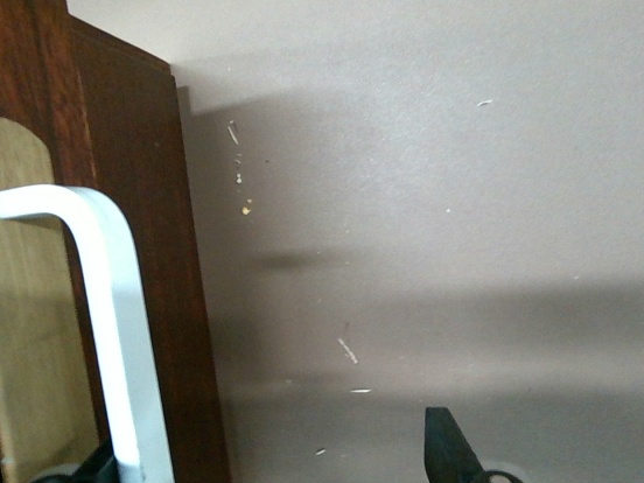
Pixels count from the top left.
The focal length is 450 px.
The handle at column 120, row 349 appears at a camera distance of 112 mm.
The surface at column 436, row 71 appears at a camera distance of 229 mm.
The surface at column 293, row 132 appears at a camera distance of 254 mm.
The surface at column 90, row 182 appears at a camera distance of 162 mm.
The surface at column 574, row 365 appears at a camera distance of 222 mm.
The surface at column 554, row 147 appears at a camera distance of 216 mm.
